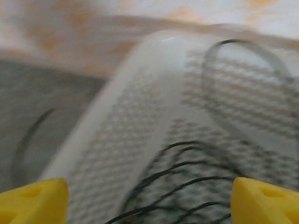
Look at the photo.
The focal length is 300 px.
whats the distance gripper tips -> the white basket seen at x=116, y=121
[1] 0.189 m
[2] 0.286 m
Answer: 1
